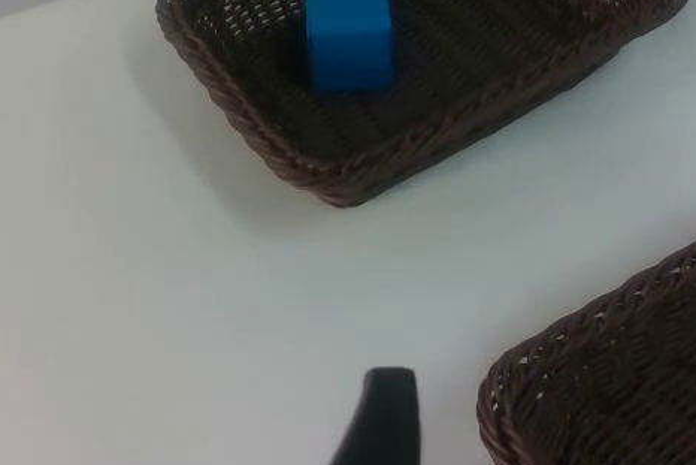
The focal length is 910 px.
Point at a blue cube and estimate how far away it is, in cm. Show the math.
Location: (347, 8)
Endpoints: (308, 35), (390, 30)
Apparent size = sqrt((390 - 308)**2 + (35 - 30)**2) = 82 px
Physical size ~ 4.8 cm
Depth = focal length * physical size / apparent size = 910 * 4.8 / 82 = 53.3 cm
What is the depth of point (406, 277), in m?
0.515
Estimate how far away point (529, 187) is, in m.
0.552
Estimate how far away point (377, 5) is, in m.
0.546
